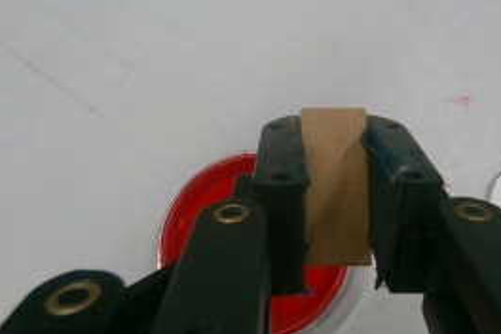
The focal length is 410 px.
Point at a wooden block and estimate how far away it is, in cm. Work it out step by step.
Location: (333, 126)
Opposite edges: (332, 108), (338, 265)
Apparent size = √((338 − 332)² + (265 − 108)²) = 157 px
True size ≈ 3.9 cm
Depth = focal length × true size ÷ apparent size = 410 × 3.9 ÷ 157 = 10.2 cm
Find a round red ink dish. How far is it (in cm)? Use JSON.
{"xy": [207, 190], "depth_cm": 17.1}
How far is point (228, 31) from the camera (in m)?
0.215
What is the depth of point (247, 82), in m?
0.204
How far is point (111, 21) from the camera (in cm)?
22.3
